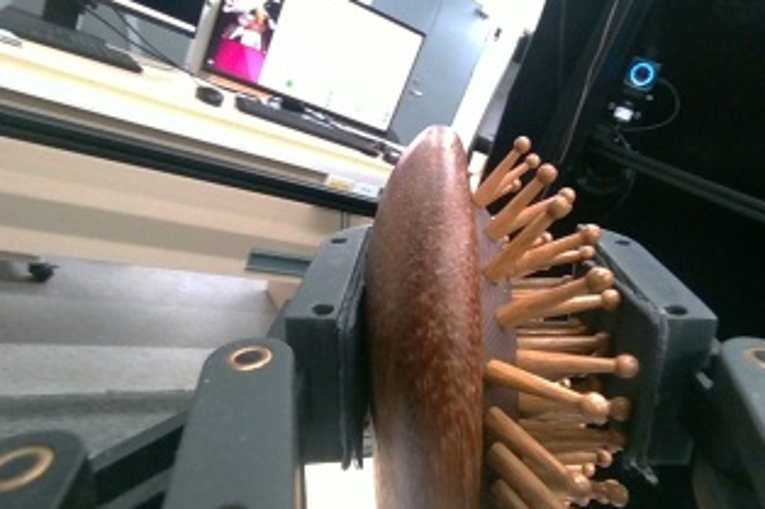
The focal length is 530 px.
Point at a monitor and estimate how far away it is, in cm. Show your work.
Location: (305, 47)
Opposite edges: (219, 9), (410, 75)
Span in the image = sqrt((410 - 219)**2 + (75 - 9)**2) = 202 px
True span ~ 61.7 cm
Depth = focal length * true span / span in the image = 530 * 61.7 / 202 = 161.9 cm
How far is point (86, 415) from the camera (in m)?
1.23
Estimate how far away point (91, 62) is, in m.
1.23
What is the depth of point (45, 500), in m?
0.05
